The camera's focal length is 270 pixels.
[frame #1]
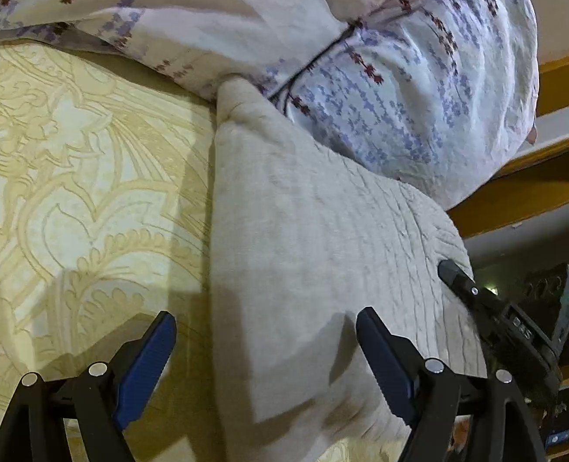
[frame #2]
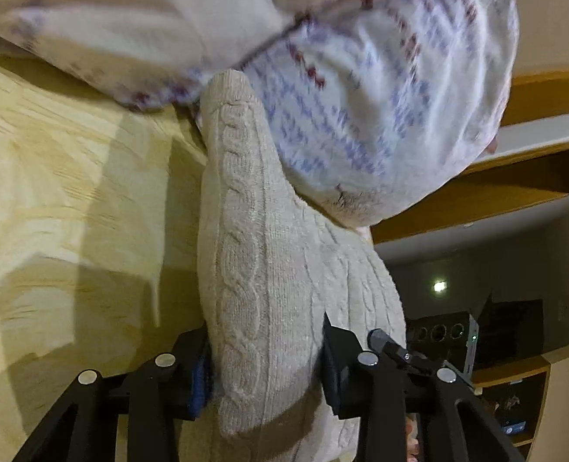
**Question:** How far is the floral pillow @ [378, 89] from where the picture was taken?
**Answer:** roughly 18 cm

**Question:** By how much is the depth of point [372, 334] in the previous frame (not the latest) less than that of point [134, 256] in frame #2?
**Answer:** 4 cm

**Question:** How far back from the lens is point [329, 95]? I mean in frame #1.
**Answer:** roughly 20 cm

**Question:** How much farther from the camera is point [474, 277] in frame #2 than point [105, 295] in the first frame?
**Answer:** 253 cm

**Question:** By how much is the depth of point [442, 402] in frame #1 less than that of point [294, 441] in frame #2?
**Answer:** 2 cm

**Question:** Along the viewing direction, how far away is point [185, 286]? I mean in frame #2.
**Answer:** roughly 16 cm

